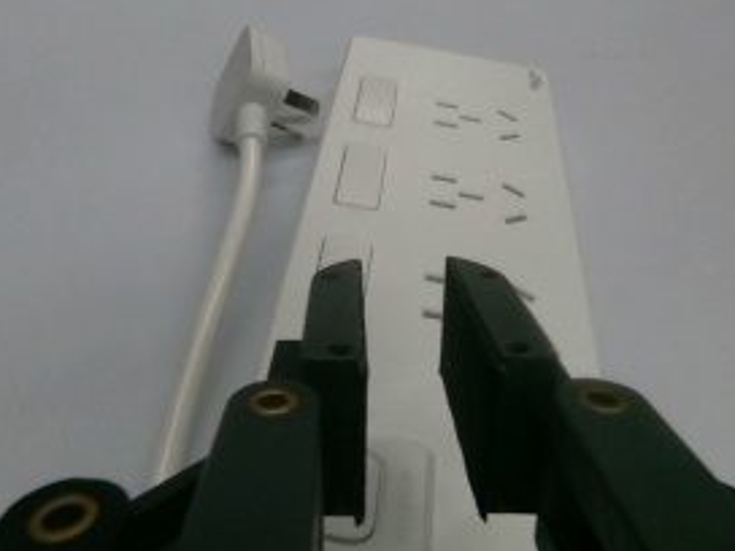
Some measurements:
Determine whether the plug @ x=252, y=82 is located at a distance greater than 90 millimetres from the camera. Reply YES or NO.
YES
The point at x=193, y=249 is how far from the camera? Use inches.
7.5 inches
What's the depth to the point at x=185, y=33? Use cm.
27.8 centimetres
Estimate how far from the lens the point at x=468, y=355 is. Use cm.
8.7 centimetres
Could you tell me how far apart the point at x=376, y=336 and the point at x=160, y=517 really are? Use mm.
89 millimetres
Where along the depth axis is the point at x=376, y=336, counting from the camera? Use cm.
14.8 centimetres
